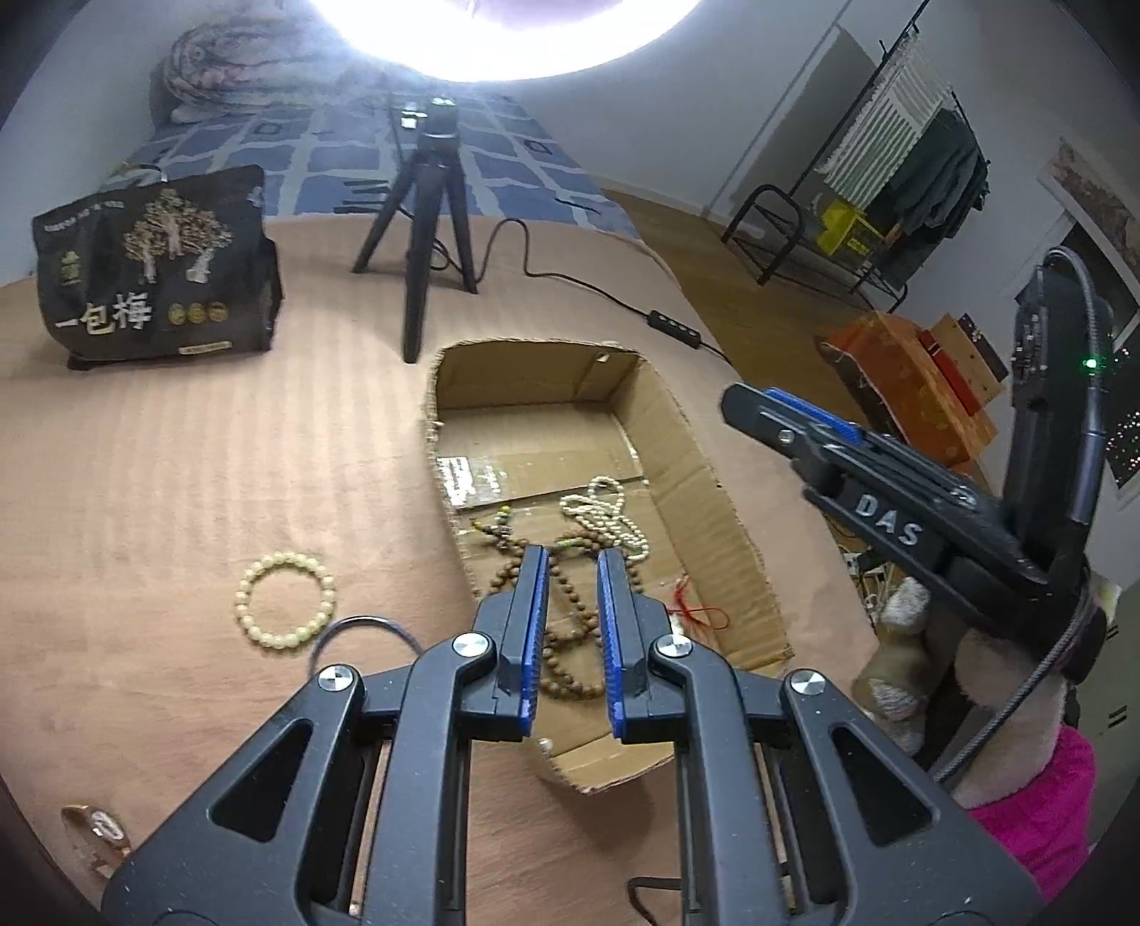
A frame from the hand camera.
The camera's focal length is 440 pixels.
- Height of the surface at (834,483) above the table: 20 centimeters.
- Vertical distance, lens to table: 25 centimeters.
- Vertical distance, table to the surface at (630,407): 3 centimeters.
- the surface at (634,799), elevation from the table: 0 centimeters.
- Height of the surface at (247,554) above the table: 0 centimeters.
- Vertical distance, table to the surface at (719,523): 5 centimeters.
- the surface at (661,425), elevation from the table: 5 centimeters.
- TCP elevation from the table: 14 centimeters.
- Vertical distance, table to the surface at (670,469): 3 centimeters.
